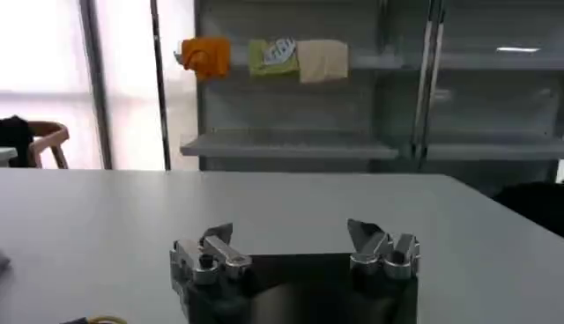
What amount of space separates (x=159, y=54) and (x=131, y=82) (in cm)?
86.6

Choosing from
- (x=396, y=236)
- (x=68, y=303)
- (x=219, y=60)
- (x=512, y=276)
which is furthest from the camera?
(x=219, y=60)

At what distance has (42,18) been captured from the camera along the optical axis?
1680 millimetres

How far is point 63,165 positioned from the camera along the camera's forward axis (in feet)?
5.06

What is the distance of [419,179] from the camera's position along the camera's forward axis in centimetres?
63.8

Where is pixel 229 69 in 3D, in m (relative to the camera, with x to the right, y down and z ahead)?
(-0.218, -0.379, 1.133)

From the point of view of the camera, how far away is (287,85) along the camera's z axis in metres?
1.50

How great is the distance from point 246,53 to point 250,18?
0.42m

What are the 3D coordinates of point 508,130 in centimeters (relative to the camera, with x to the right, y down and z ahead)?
(119.9, -19.8, 154.9)

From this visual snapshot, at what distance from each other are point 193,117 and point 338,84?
0.88m

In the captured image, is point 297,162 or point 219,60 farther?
point 297,162

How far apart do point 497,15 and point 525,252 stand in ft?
5.00

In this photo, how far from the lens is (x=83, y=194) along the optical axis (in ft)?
1.73

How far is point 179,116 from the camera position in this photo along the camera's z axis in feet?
5.81

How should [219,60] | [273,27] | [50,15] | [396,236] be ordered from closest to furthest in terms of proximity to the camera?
[396,236], [219,60], [273,27], [50,15]

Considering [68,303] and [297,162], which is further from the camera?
[297,162]

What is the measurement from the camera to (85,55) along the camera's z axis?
1.71 m

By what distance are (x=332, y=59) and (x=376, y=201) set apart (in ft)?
2.51

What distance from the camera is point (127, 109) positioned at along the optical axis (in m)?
1.79

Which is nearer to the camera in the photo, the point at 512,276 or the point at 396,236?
the point at 512,276

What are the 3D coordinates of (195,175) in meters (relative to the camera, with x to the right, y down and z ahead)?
(-0.199, 0.018, 0.643)

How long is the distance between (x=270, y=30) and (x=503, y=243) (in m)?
1.39

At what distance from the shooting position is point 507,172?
1.58m
